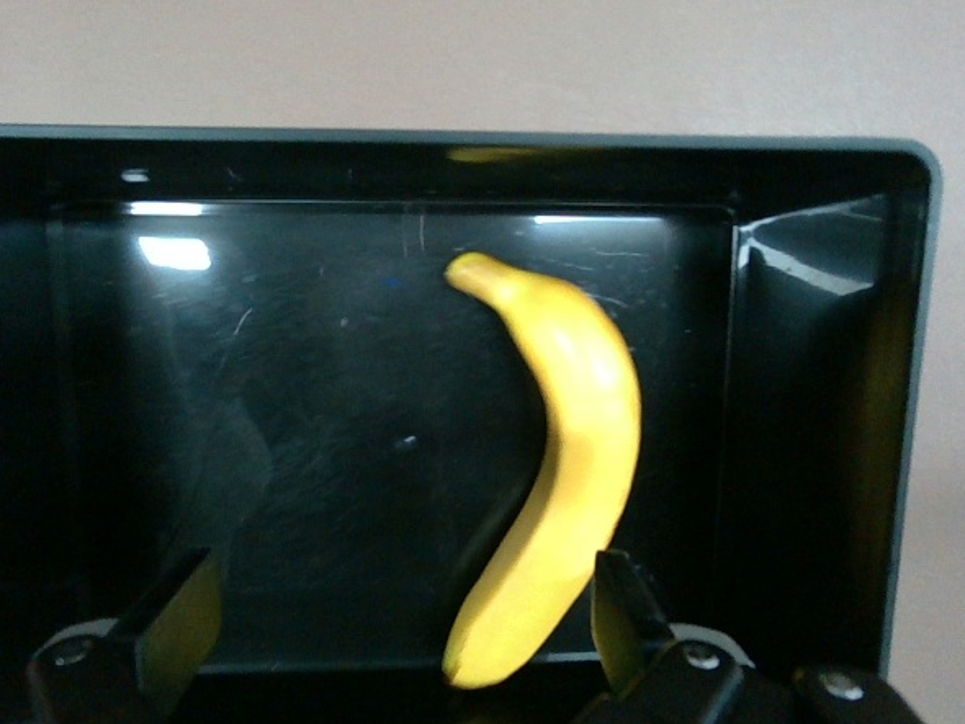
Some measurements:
distance from fingertips to the banana at (563, 469)?
Approx. 10.7 centimeters

